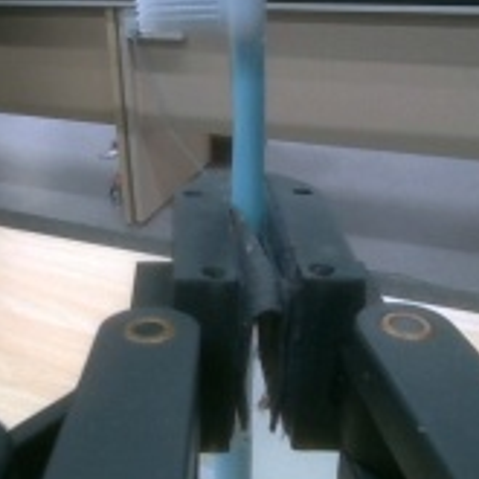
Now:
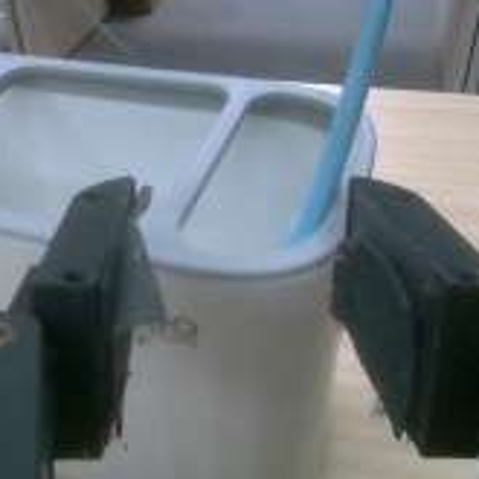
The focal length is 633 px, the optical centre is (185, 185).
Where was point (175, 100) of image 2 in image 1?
hidden
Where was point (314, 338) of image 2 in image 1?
out of view
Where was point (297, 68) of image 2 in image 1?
[392, 226]
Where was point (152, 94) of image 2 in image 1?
hidden
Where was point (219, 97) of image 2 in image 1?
hidden
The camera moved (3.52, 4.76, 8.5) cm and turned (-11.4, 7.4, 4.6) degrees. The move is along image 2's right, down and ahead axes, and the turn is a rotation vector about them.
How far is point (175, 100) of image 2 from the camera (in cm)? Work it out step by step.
Match in image 1: hidden, so can't triangulate
Depth ~ 18.3 cm
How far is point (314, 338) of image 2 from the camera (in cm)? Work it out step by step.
Match in image 1: out of view, so can't triangulate
Depth ~ 13.2 cm
